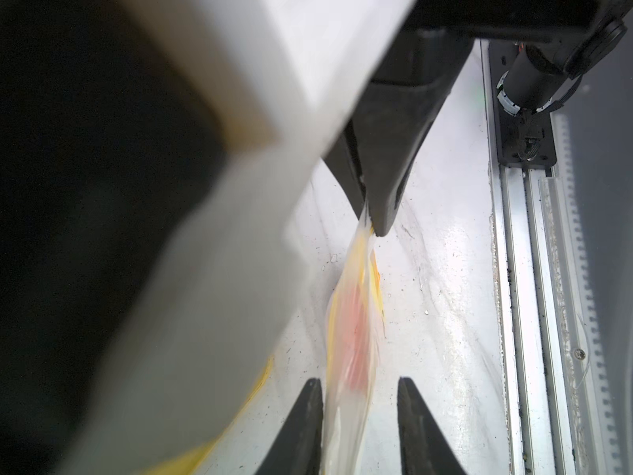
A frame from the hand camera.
Query: i need the depth for pixel (x=570, y=203)
(A) 1.9 inches (B) 6.1 inches (C) 10.9 inches (D) 3.4 inches
Result: (C) 10.9 inches
Query: Estimate the camera's range to pixel (x=450, y=266).
(A) 11.0 inches (B) 6.3 inches
Result: (A) 11.0 inches
Query: distance camera pixel (x=472, y=130)
(A) 12.6 inches (B) 5.8 inches (C) 27.4 inches
Result: (A) 12.6 inches
Query: So how far away from us is pixel (x=587, y=352) in this picture?
(A) 16.0 inches (B) 9.4 inches
Result: (B) 9.4 inches
